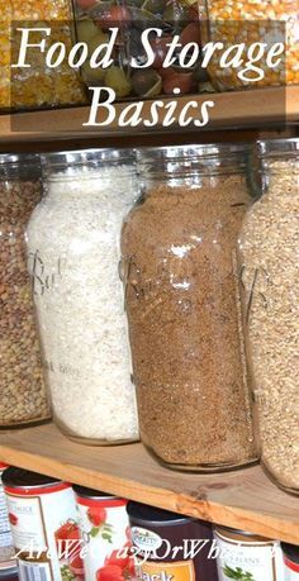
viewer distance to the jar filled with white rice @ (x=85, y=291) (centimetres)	119.4
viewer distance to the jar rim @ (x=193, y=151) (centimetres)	111.4
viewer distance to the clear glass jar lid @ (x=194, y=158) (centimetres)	111.7
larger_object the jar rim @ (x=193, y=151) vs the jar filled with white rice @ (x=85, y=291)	jar filled with white rice
